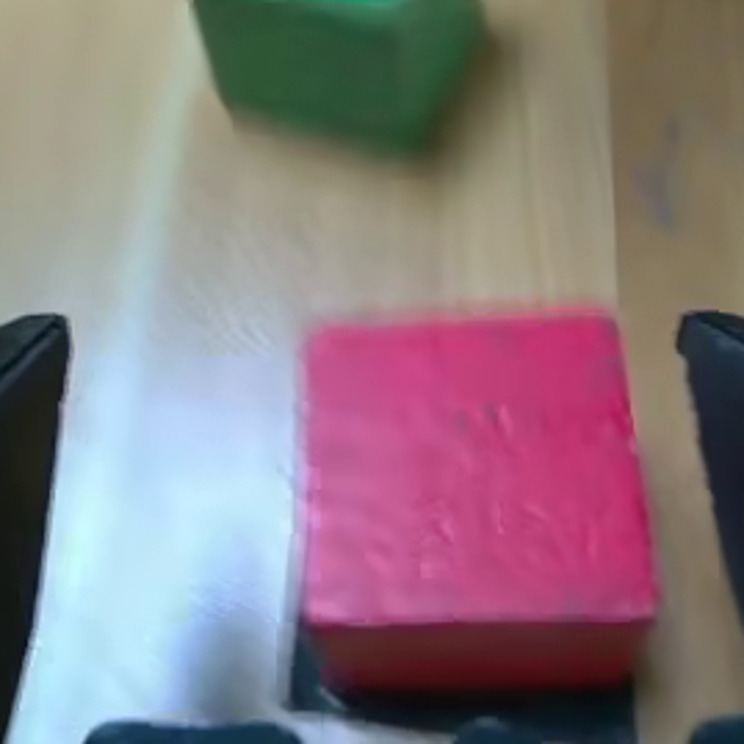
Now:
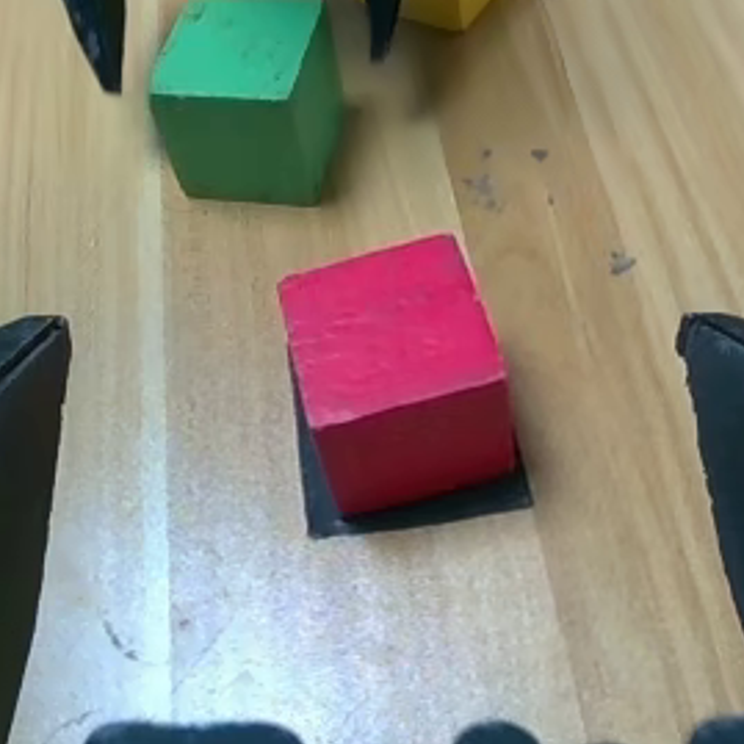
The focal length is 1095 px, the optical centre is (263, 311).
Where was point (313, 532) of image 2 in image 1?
[291, 700]
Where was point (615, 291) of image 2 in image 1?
out of view
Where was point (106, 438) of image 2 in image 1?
hidden
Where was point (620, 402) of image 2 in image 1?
out of view
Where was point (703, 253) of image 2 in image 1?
out of view
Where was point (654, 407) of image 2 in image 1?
out of view
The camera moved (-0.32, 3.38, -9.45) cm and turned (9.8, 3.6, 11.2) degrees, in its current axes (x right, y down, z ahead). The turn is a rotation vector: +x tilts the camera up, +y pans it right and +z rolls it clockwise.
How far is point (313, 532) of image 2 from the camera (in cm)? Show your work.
In image 1: (291, 700)
Lens distortion: small
Without the rotation = (291, 700) rotated by (-9.8, -3.6, -11.2) degrees = (322, 917)
Parallax in y = 917 - 532 = 385 px
Pixels from centre = 917 - 311 = 606 px
Depth = (focal length * move down - pixels from centre * move ahead) / parallax = (1095 * 3.38 - 606 * (-9.45)) / 385 = (3701.1 - (-5726.7)) / 385 = 9427.8 / 385 = 24.5 cm
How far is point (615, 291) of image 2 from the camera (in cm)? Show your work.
In image 1: out of view, so can't triangulate
Depth ~ 26.7 cm
